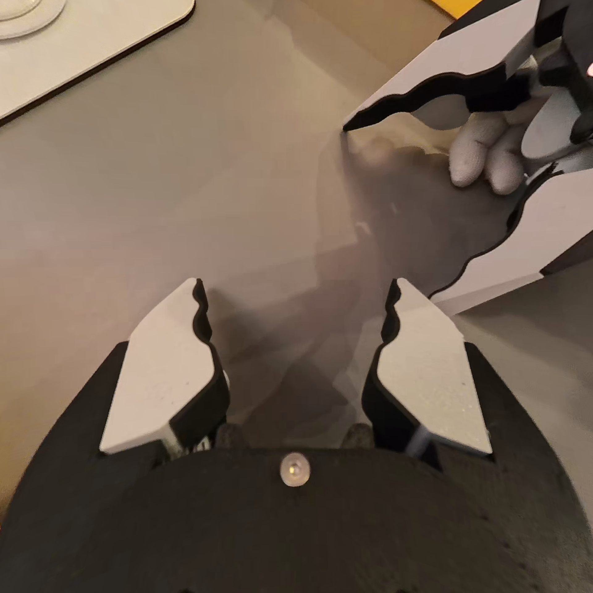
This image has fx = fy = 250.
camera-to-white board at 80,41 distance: 17.1cm
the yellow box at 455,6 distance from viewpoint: 21.3cm
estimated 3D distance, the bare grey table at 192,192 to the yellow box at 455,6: 27.7cm
